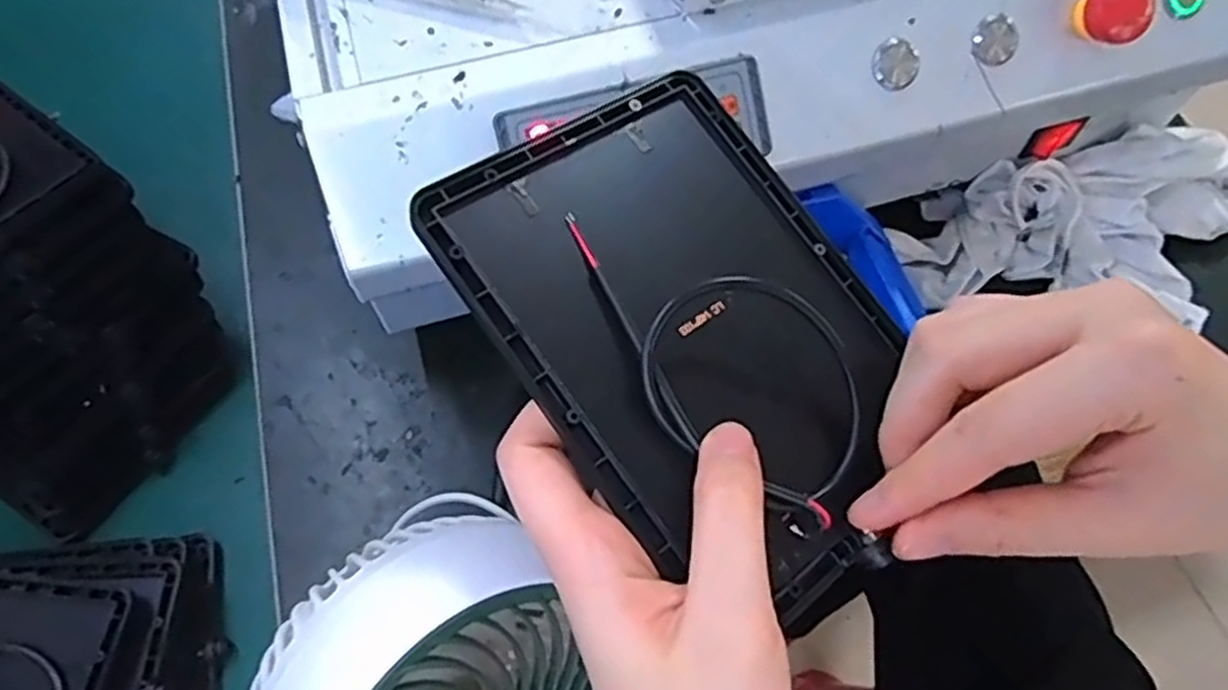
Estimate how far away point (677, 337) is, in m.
0.238
